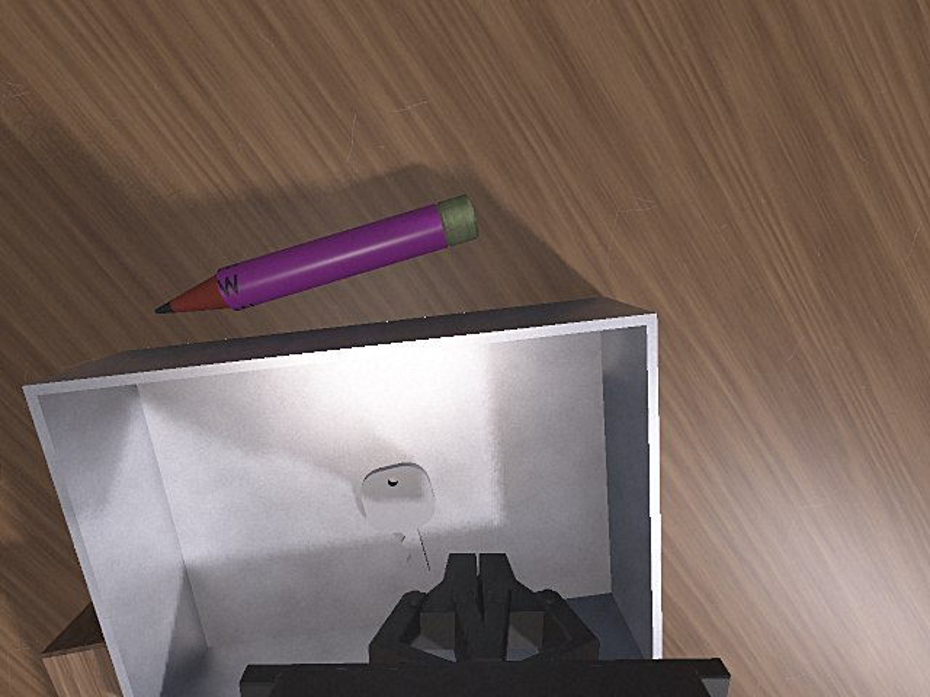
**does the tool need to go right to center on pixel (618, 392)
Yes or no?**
Yes.

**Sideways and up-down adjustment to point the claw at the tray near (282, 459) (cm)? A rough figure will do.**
8 centimetres to the left, then 3 centimetres up.

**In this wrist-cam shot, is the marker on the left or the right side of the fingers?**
Left.

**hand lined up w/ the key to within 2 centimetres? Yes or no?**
No.

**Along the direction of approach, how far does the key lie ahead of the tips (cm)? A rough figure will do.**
2 centimetres.

